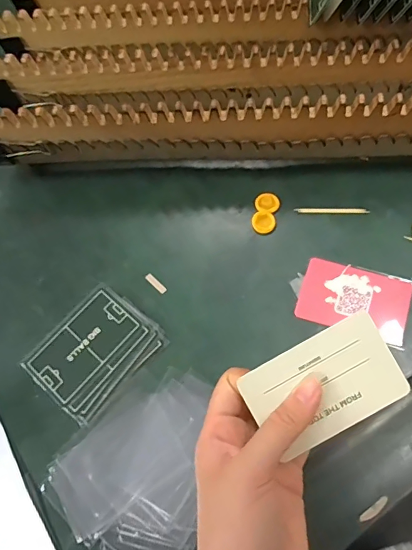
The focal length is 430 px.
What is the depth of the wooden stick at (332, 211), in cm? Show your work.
Endpoints: (294, 210), (370, 211)
Real size: about 6.7 cm
Size in the image = sqrt((370 - 294)^2 + (211 - 210)^2) = 76 px
Depth = focal length * real size / size in the image = 430 * 6.7 / 76 = 37.9 cm
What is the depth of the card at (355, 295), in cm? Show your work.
Endpoints: (299, 287), (408, 315)
Real size: about 9.1 cm
Size in the image = sqrt((408 - 299)^2 + (315 - 287)^2) = 113 px
Depth = focal length * real size / size in the image = 430 * 9.1 / 113 = 34.6 cm
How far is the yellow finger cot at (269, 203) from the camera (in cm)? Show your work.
Endpoints: (254, 203), (280, 203)
Real size: about 2.4 cm
Size in the image = 280 - 254 = 26 px
Depth = focal length * real size / size in the image = 430 * 2.4 / 26 = 39.7 cm
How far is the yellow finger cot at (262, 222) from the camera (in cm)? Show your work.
Endpoints: (251, 222), (276, 222)
Real size: about 2.2 cm
Size in the image = 276 - 251 = 25 px
Depth = focal length * real size / size in the image = 430 * 2.2 / 25 = 37.8 cm
